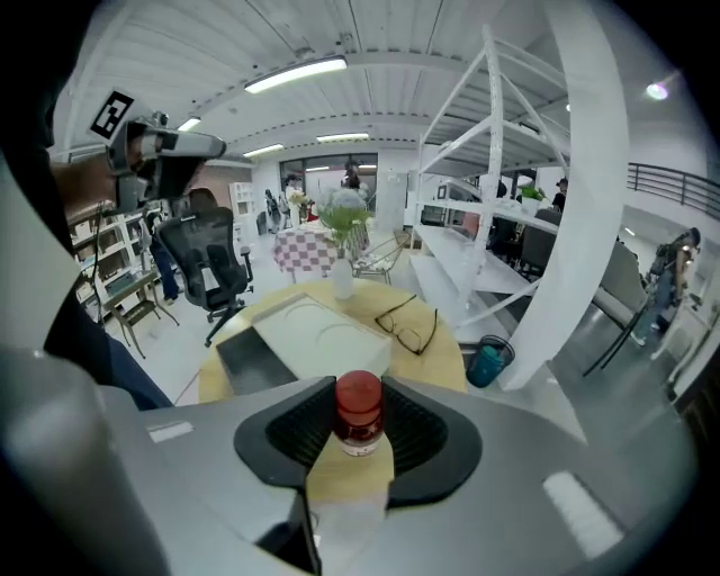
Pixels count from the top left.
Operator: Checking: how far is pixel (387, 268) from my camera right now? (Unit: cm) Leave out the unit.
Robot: 134.4
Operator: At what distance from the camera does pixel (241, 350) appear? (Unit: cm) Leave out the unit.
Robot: 30.0
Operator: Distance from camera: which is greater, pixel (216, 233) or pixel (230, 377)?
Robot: pixel (216, 233)
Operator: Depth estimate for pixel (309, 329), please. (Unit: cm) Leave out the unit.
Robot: 29.9
